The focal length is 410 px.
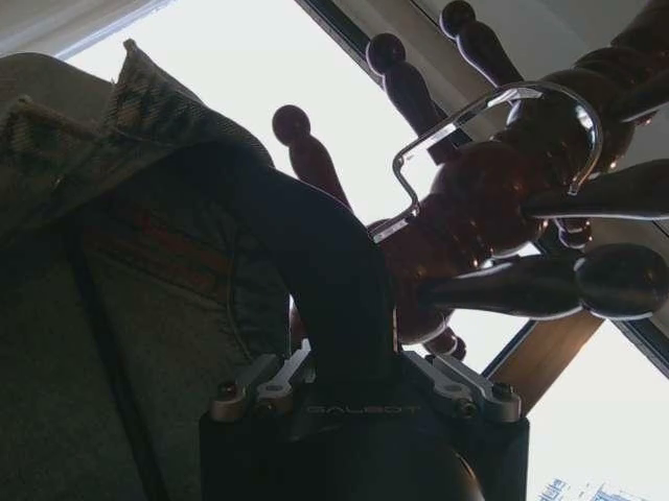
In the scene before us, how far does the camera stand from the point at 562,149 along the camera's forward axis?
0.281 m

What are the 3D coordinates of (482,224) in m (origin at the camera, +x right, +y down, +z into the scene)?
(0.104, -0.020, 0.276)

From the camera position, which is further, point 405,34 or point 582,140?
point 405,34

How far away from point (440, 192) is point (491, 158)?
1.64 inches

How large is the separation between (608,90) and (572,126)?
1.51 inches

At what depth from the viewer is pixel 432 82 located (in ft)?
4.254

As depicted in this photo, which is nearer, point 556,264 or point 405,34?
point 556,264

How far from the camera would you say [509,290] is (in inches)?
7.38

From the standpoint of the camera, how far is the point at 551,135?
0.284 m

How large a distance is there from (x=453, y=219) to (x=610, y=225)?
106.7 centimetres

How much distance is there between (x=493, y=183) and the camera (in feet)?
0.900

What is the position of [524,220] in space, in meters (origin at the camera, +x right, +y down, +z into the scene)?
(0.131, -0.023, 0.272)

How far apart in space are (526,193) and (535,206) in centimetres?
1.7

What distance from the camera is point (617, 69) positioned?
0.300m

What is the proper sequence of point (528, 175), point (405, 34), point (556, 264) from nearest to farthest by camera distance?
point (556, 264)
point (528, 175)
point (405, 34)

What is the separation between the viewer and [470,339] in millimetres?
1388

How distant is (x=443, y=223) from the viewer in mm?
274

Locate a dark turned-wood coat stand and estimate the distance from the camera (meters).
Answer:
(492,199), 0.274 meters
